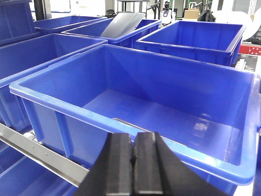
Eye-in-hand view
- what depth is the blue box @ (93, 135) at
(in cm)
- 37.9 centimetres
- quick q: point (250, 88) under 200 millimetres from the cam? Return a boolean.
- false
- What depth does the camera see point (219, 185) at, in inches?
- 10.7 inches
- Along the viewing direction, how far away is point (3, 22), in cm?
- 83.6 centimetres
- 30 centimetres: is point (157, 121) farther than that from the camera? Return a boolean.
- true
